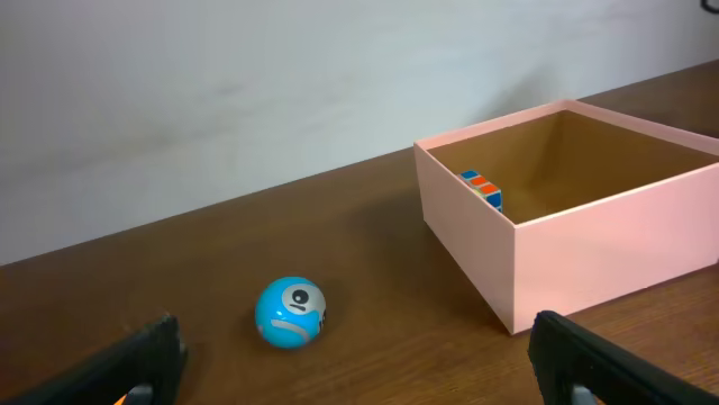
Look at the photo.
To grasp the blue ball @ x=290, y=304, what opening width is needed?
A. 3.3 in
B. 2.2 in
B
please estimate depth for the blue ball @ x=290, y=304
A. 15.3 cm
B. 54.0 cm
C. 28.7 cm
C
